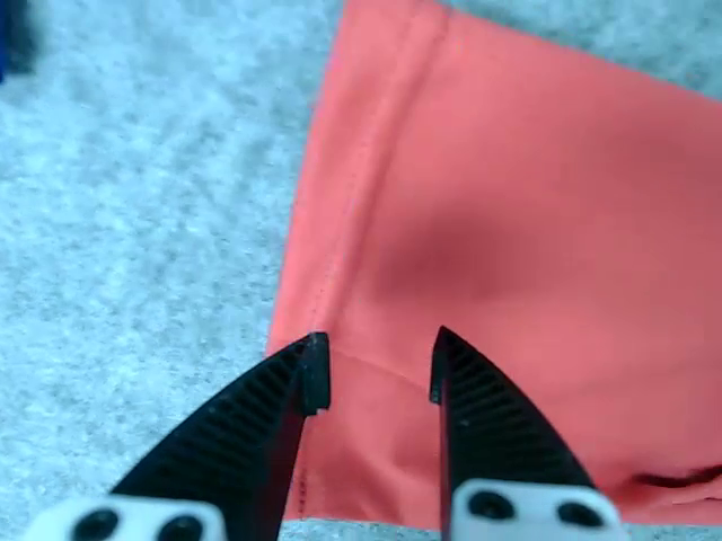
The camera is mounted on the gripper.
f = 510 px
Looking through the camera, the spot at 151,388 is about 17 centimeters away.
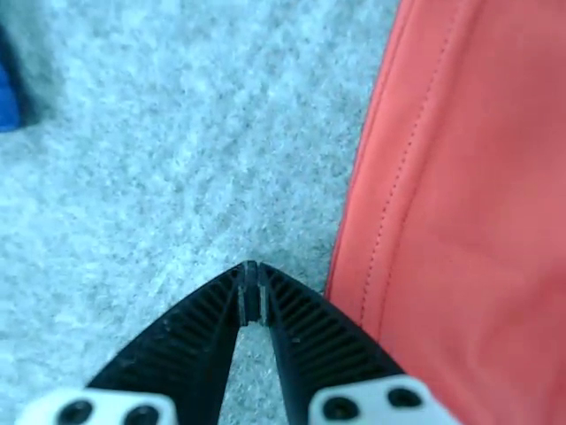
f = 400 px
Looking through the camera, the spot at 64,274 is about 12 centimeters away.
